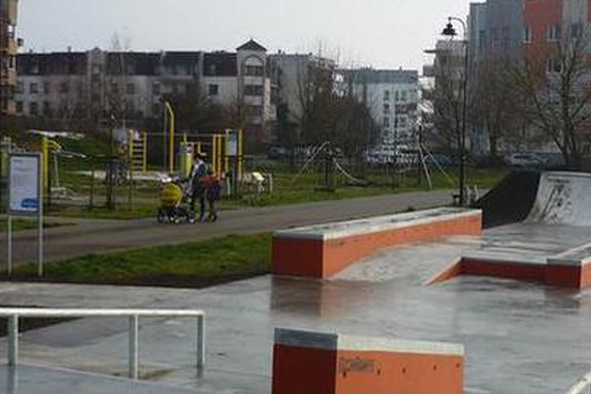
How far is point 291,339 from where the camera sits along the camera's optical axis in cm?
749

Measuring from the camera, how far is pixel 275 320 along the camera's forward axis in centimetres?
1451

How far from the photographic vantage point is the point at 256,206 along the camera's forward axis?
39.4m

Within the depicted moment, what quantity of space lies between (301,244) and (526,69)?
54595mm

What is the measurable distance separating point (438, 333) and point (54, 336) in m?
4.82

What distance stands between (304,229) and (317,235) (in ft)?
2.52

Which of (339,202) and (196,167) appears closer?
(196,167)

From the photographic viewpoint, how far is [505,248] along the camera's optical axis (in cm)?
2383

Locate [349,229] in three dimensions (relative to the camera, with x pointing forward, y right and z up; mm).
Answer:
(20420, 1009, -614)

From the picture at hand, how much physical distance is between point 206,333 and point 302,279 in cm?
582

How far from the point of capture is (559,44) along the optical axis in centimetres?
7014

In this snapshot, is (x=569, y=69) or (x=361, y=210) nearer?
(x=361, y=210)

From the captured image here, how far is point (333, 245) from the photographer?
1924 cm

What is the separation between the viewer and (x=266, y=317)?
48.2 ft

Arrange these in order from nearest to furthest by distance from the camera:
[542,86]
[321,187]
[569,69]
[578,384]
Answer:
1. [578,384]
2. [321,187]
3. [569,69]
4. [542,86]

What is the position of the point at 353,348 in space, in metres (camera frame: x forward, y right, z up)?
(7.54, 0.40, -1.04)

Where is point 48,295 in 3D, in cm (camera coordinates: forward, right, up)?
(1598, -356, -143)

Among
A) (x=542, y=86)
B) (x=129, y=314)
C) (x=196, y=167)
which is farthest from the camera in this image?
(x=542, y=86)

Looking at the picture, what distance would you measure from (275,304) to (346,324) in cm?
174

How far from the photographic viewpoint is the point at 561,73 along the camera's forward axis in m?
67.7

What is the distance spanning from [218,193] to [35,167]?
13.5 meters

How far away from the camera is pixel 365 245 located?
68.3 ft

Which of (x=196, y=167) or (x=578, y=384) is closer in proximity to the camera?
(x=578, y=384)
